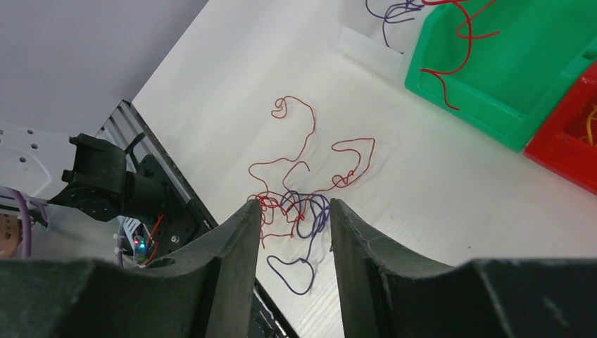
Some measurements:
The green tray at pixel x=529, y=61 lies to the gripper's right.
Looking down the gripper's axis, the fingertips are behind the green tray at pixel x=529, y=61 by 7 inches.
